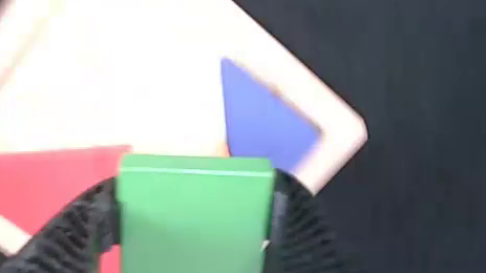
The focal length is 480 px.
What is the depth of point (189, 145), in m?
0.176
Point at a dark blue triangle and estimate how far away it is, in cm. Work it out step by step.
Position in the image: (265, 128)
Edge pixels: (229, 151), (274, 94)
Apparent span = sqrt((274 - 229)**2 + (151 - 94)**2) = 73 px
Physical span ~ 2.7 cm
Distance = focal length * physical span / apparent span = 480 * 2.7 / 73 = 17.8 cm
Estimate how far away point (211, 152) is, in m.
0.177
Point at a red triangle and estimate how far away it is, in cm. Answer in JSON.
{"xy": [26, 186], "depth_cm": 17.3}
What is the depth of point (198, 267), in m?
0.129
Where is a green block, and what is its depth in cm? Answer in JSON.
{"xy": [194, 212], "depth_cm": 12.3}
